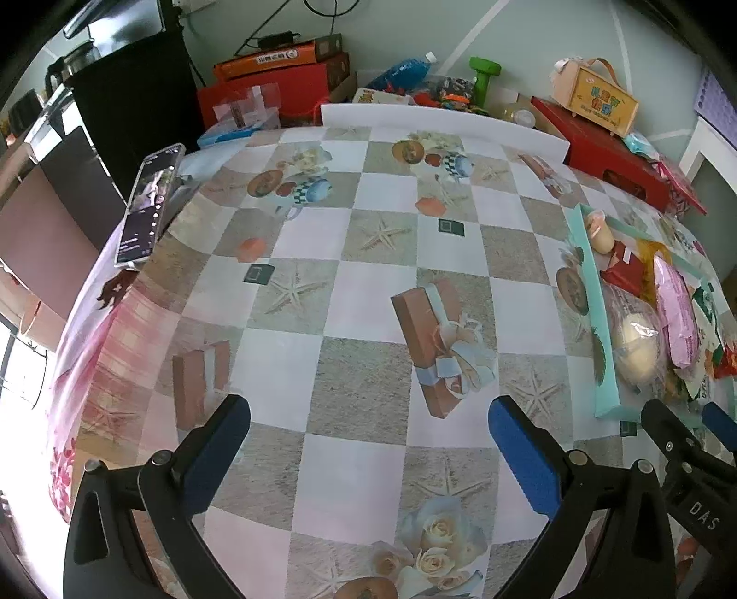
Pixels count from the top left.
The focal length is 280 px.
The range from the camera to the phone at pixel [148, 203] is twenty-four centimetres.
Comparing point [173, 201] with the tray at pixel [594, 295], the object at greater depth is point [173, 201].
The camera is separated from point [474, 88] by forty-five centimetres.
The camera depth at point [312, 164] is thirty centimetres.
From the lens, point [273, 402] is about seventeen centimetres away.
The depth offset of point [523, 188] relative to point [137, 289] is eleven centimetres.
